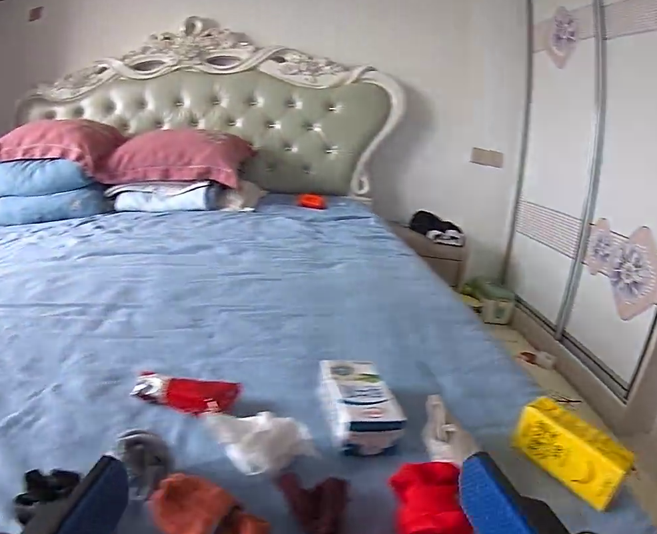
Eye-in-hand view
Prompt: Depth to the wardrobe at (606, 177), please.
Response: ~1.46 meters

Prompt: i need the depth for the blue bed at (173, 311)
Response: ~0.59 meters

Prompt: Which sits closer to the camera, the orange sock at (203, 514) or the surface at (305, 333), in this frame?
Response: the orange sock at (203, 514)

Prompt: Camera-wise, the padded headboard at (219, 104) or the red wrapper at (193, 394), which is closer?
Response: the red wrapper

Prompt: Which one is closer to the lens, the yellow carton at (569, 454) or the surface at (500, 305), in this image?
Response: the yellow carton at (569, 454)

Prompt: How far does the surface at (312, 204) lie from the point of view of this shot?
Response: ~1.67 meters

